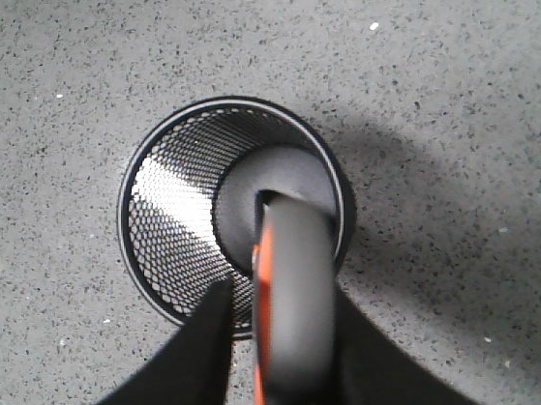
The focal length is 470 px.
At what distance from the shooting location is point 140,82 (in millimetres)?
290

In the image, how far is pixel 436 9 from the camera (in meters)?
0.253

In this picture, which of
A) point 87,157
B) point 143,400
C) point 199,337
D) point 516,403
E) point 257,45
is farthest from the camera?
point 87,157

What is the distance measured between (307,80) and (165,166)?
109 millimetres

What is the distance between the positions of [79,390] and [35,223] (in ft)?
0.350

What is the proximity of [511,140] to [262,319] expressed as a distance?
0.680ft

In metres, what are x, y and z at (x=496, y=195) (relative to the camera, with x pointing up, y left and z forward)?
(0.004, -0.116, 0.244)

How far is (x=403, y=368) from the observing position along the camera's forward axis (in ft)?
0.253

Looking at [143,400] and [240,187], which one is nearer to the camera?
[143,400]

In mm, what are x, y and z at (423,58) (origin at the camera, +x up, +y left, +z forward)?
(78, -83, 254)

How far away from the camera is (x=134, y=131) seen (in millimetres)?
291

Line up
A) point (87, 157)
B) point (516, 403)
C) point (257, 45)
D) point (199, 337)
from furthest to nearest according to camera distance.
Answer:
1. point (87, 157)
2. point (257, 45)
3. point (516, 403)
4. point (199, 337)

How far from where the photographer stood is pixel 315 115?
0.873 feet

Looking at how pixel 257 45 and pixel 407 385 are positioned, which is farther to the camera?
pixel 257 45

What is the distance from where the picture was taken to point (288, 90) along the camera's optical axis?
0.270m

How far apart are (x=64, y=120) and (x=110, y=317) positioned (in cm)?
12.7

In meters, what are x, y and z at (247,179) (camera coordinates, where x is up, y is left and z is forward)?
(0.012, 0.012, 0.253)

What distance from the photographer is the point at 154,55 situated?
28.9cm

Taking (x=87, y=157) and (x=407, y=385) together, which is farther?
(x=87, y=157)

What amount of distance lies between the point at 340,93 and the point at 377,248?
89mm

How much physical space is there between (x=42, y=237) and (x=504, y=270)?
0.270 m

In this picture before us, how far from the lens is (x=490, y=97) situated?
24.6 centimetres

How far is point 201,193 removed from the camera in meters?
0.238
